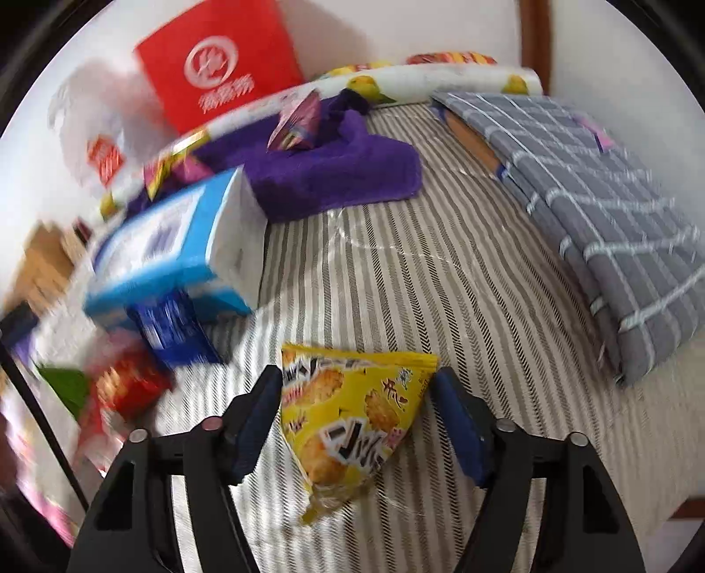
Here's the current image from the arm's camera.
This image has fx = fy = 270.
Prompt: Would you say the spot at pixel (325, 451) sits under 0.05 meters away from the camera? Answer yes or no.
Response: No.

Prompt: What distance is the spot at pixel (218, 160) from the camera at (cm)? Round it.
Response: About 32 centimeters.

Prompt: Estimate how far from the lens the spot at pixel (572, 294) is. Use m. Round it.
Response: About 0.13 meters.

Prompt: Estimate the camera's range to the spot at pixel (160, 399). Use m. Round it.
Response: About 0.14 meters.

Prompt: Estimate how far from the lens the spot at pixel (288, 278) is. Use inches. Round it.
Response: About 7 inches.

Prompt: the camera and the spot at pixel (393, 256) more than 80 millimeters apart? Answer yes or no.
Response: Yes.

